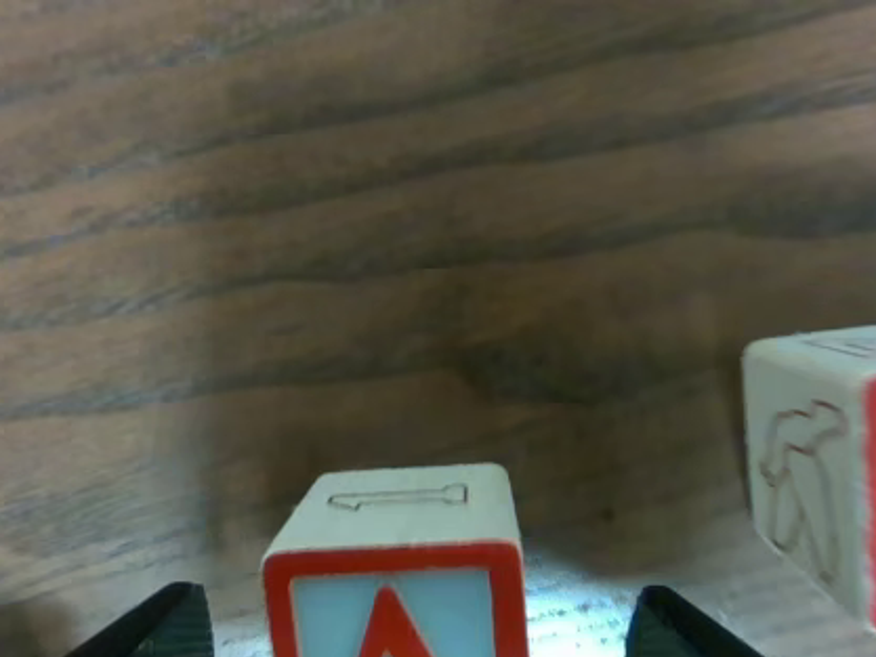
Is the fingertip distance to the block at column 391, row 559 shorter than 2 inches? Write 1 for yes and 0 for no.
1
